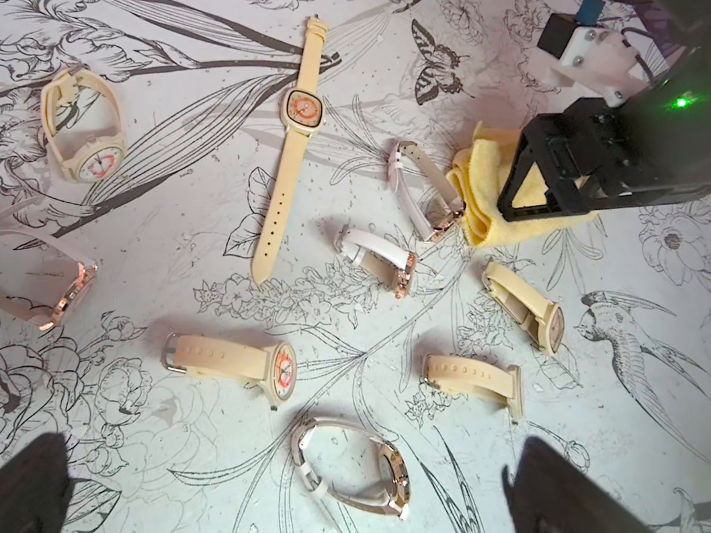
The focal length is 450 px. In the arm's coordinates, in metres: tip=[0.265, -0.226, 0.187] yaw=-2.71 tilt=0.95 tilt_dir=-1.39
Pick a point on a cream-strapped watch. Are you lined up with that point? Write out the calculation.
Cream-strapped watch: pixel (302, 105)
Where the gripper would land if it went straight down: (185, 444)
Offset right in the image: about 0.066 m
Offset up in the image: about 0.216 m
Image right, in the arm's axes = (cos(yaw), sin(yaw)) = (cos(-2.71), sin(-2.71)) = (-0.908, -0.418)
Image up, in the arm's axes = (-sin(yaw), cos(yaw)) = (0.418, -0.908)
Move = offset right * image right + offset up * image up = 0.066 * (-0.908, -0.418) + 0.216 * (0.418, -0.908) = (0.030, -0.224) m
New position = tip + move = (0.265, -0.226) + (0.030, -0.224) = (0.295, -0.450) m
Distance to move = sqrt(0.030^2 + (-0.224)^2) = 0.226 m
Lined up (within 0.02 m)? 0.226 >= 0.02, so no
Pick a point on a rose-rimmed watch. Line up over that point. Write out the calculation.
Rose-rimmed watch: pixel (365, 251)
Where the gripper would land if it went straight down: (185, 444)
Offset right in the image: about 0.111 m
Offset up in the image: about 0.111 m
Image right, in the arm's axes = (cos(yaw), sin(yaw)) = (cos(-2.71), sin(-2.71)) = (-0.908, -0.418)
Image up, in the arm's axes = (-sin(yaw), cos(yaw)) = (0.418, -0.908)
Move = offset right * image right + offset up * image up = 0.111 * (-0.908, -0.418) + 0.111 * (0.418, -0.908) = (-0.054, -0.147) m
New position = tip + move = (0.265, -0.226) + (-0.054, -0.147) = (0.211, -0.373) m
Distance to move = sqrt((-0.054)^2 + (-0.147)^2) = 0.157 m
Lined up before moving (within 0.02 m)? 0.157 >= 0.02, so no
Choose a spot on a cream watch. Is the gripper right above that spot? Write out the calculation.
Cream watch: pixel (535, 312)
Where the gripper would land if it went straight down: (185, 444)
Offset right in the image: about 0.240 m
Offset up in the image: about 0.078 m
Image right, in the arm's axes = (cos(yaw), sin(yaw)) = (cos(-2.71), sin(-2.71)) = (-0.908, -0.418)
Image up, in the arm's axes = (-sin(yaw), cos(yaw)) = (0.418, -0.908)
Move = offset right * image right + offset up * image up = 0.240 * (-0.908, -0.418) + 0.078 * (0.418, -0.908) = (-0.185, -0.171) m
New position = tip + move = (0.265, -0.226) + (-0.185, -0.171) = (0.080, -0.397) m
Distance to move = sqrt((-0.185)^2 + (-0.171)^2) = 0.252 m
Lined up (within 0.02 m)? 0.252 >= 0.02, so no
